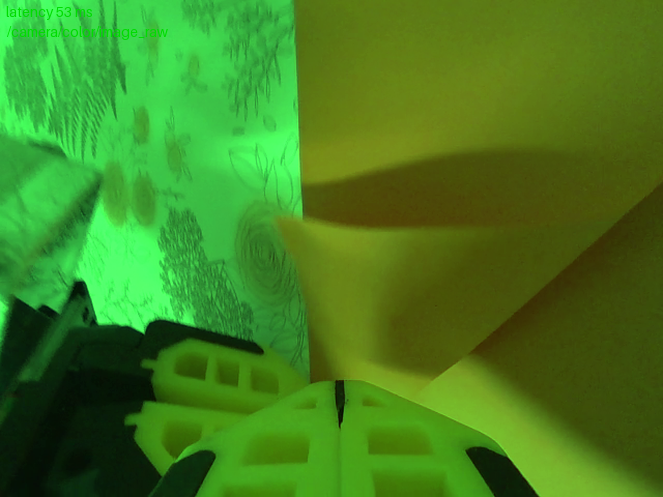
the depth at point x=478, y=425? 4.1 in
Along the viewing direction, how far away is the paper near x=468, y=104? 3.8 in
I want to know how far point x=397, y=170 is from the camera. 4.4 in
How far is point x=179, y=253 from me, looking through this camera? 7.8 in
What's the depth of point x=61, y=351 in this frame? 4.4 in
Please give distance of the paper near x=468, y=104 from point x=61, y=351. 5.0 in
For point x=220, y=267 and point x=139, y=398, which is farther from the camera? point x=220, y=267
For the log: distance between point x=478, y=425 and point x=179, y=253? 6.1 in
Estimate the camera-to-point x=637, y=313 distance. 3.1 in
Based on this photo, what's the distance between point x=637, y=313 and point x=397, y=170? 2.5 in
